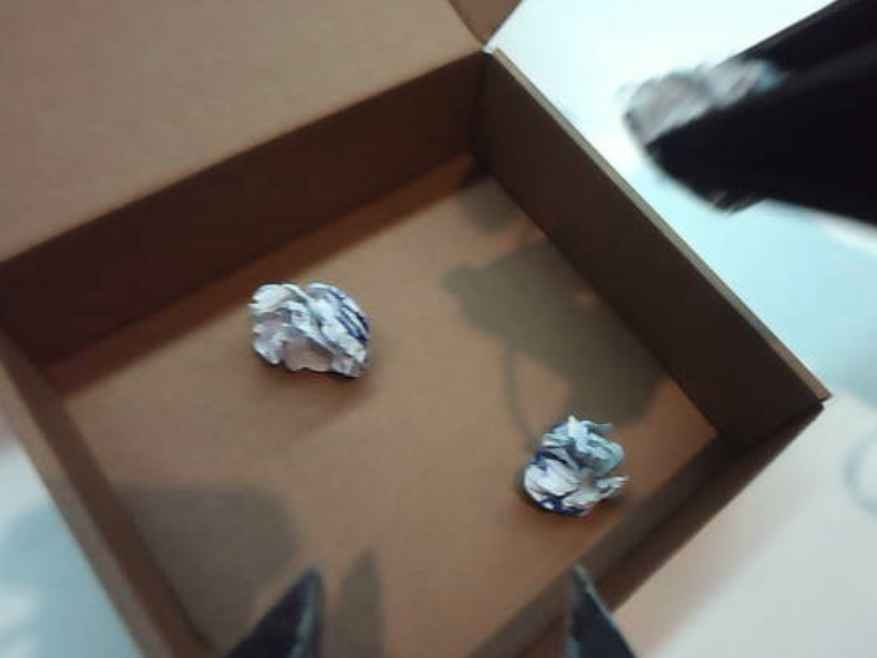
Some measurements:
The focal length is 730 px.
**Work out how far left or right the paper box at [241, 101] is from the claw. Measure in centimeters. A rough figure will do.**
9 cm left

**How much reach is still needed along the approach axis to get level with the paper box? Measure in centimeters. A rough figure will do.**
20 cm

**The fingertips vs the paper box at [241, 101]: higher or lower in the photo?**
lower

